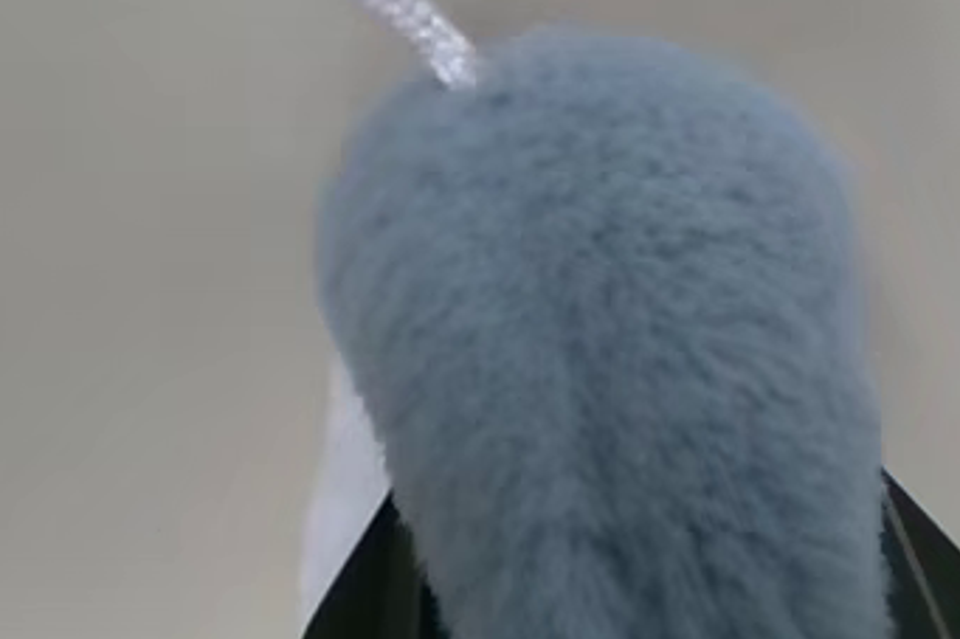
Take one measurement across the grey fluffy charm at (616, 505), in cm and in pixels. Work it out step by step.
Actual span ≈ 2.9 cm
Endpoints: (412, 532), (881, 471)
Apparent span = √((881 - 412)² + (532 - 471)²) = 473 px
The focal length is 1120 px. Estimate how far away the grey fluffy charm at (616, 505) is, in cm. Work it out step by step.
Distance from the camera = focal length × actual span / apparent span = 1120 × 2.9 / 473 = 6.9 cm
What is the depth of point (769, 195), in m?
0.072
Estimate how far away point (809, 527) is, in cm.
6.4
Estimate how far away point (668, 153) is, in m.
0.071
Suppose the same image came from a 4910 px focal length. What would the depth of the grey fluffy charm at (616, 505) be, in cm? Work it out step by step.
Distance from the camera = focal length × actual span / apparent span = 4910 × 2.9 / 473 = 30.1 cm
